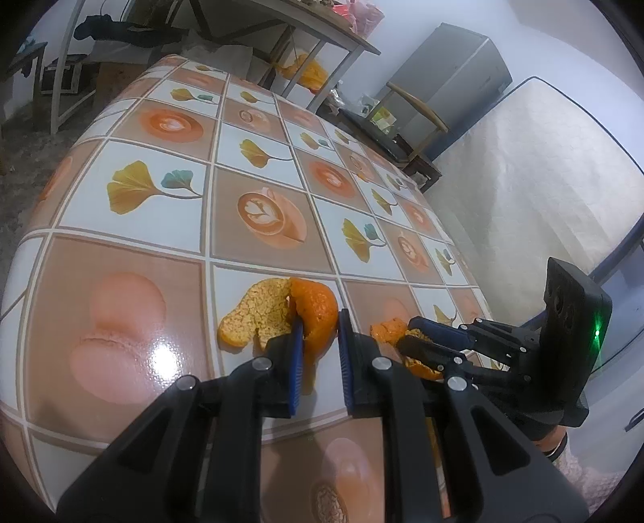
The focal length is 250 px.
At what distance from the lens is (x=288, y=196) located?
0.220m

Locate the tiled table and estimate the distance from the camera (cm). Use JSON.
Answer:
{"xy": [257, 169], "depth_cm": 21.8}

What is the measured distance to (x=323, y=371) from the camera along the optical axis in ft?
0.435

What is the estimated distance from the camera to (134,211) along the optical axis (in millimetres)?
113

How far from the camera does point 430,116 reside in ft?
3.664

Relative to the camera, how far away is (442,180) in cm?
171.8

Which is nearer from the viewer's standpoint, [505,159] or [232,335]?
[232,335]

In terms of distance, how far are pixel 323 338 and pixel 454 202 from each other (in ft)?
6.071

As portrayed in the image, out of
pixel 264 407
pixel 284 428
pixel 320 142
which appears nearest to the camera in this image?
pixel 264 407

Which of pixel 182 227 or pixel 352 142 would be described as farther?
pixel 352 142

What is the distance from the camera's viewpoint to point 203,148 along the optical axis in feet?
0.615

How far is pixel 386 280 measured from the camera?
0.231m

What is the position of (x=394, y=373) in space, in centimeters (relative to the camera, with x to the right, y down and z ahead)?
(2.3, 3.7, 7.1)

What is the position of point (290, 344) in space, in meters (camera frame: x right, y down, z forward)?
(-0.012, 0.033, 0.088)

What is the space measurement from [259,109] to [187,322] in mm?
344

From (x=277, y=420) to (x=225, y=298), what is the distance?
68mm

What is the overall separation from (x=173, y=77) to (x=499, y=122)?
6.976ft

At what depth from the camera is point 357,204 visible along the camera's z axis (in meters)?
0.297

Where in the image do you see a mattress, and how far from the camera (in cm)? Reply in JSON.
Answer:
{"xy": [523, 181], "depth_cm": 122.6}
